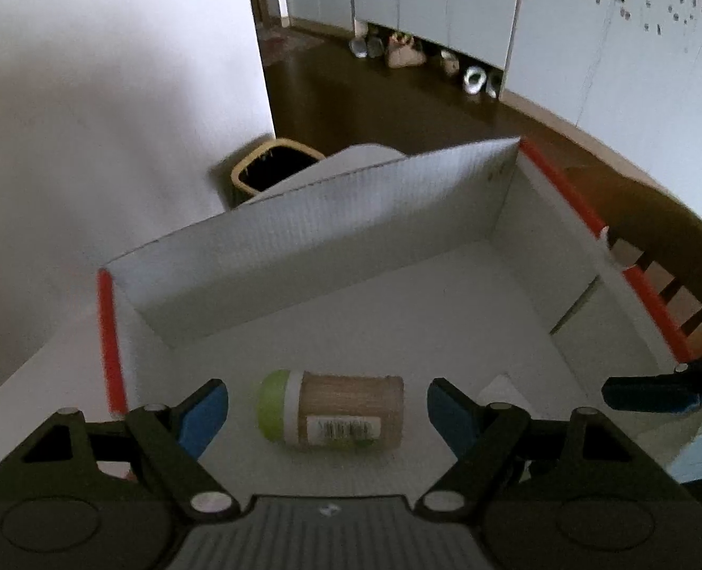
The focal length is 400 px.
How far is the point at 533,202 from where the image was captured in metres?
0.24

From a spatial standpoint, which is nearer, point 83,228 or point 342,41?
point 83,228

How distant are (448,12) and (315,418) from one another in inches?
79.28

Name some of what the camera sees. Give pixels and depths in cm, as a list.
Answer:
- cardboard box [332,234]: 23.5 cm
- toothpick jar [332,409]: 20.0 cm

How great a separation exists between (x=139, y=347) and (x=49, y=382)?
144mm

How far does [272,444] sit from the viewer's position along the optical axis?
0.756 feet

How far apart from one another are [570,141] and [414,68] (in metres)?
0.92

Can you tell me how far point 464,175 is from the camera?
23.8 centimetres

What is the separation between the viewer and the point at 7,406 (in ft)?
0.77

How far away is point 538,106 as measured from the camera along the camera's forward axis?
5.275 ft

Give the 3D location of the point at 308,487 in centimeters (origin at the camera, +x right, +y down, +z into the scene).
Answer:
(-2.4, 12.1, 21.5)

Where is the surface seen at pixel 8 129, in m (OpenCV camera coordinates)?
(-0.695, -0.326, 0.538)

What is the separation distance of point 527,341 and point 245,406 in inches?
7.91

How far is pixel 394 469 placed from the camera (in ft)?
0.73

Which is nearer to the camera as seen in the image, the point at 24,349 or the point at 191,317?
the point at 191,317

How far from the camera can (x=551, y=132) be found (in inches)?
64.68

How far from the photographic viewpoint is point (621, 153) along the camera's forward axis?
1.42 metres

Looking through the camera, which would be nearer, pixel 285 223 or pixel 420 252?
pixel 285 223
